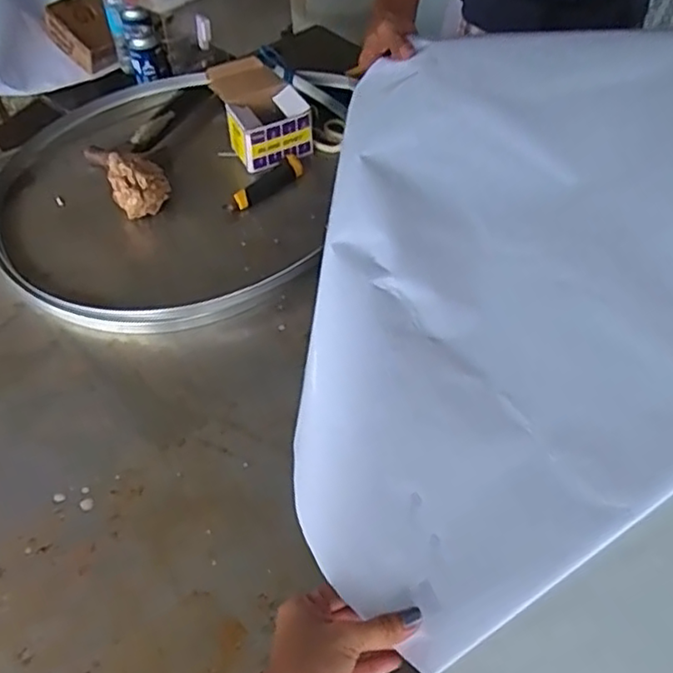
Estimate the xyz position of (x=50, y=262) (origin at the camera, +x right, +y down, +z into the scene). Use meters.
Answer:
(-0.405, -0.104, 0.910)

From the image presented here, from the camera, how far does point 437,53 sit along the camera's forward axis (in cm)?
77.4

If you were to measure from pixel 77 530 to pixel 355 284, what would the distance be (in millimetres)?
375

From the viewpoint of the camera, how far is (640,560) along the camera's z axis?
0.452 metres

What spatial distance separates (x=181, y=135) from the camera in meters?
1.074

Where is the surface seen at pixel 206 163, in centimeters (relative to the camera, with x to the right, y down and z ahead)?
(-21.1, -28.0, 104.0)

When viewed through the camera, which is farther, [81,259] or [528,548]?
[81,259]

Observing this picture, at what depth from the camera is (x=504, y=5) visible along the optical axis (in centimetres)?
110.8

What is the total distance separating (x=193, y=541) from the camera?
635 mm

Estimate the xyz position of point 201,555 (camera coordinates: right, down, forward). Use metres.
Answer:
(-0.131, 0.213, 0.625)

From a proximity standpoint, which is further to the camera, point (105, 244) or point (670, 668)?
point (105, 244)

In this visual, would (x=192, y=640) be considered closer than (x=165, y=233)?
Yes

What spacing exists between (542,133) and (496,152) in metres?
0.064

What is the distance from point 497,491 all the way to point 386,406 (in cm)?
11.3

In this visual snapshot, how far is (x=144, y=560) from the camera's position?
0.626m

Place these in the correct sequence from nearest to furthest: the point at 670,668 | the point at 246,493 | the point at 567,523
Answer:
the point at 670,668 → the point at 567,523 → the point at 246,493

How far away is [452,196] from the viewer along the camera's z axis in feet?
2.232

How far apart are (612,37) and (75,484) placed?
0.815m

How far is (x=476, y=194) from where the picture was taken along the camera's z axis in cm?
67.9

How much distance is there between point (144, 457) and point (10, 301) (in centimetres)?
33.4

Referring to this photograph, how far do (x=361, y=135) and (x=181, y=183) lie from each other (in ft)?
1.287

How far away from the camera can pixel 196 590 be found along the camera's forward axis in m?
0.604

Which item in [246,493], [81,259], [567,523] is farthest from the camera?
[81,259]
